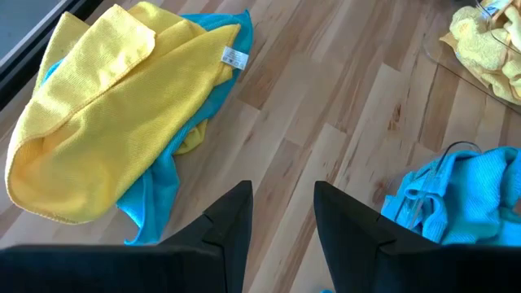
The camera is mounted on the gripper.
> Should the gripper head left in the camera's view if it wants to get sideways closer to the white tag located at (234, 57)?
yes
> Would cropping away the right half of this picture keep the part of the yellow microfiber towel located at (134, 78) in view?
yes
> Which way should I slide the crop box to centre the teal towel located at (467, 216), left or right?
right
